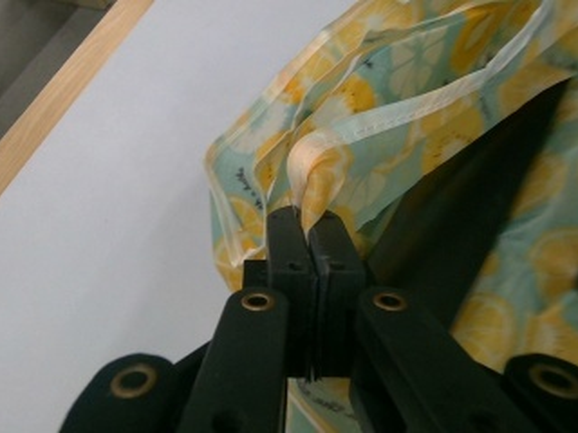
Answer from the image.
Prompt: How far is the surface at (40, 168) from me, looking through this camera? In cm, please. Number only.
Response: 33.7

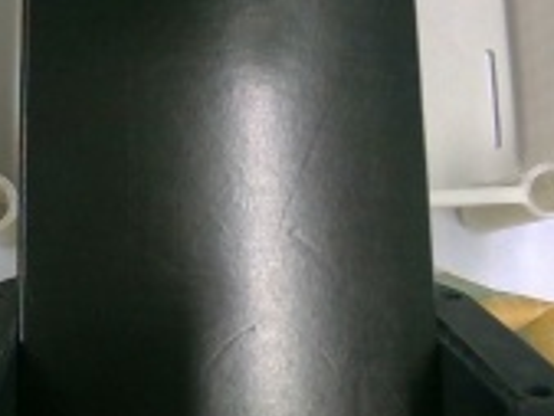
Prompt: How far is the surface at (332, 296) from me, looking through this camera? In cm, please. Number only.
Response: 8.6

